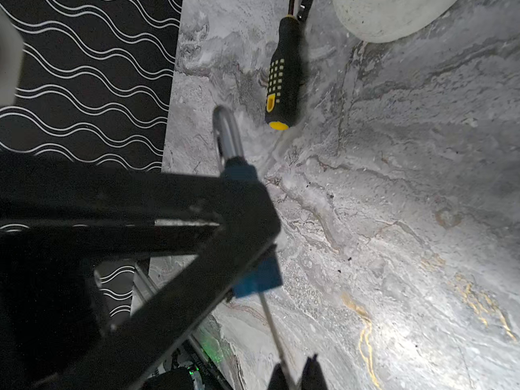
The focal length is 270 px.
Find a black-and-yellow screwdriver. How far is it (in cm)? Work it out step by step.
Pixel: (283, 86)
Endpoints: (272, 54), (303, 58)
Apparent size = √((303 − 272)² + (58 − 54)²) = 31 px
True size ≈ 2.9 cm
Depth = focal length × true size ÷ apparent size = 270 × 2.9 ÷ 31 = 25.3 cm
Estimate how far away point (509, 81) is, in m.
0.148
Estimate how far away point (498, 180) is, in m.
0.151
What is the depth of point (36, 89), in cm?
39.8
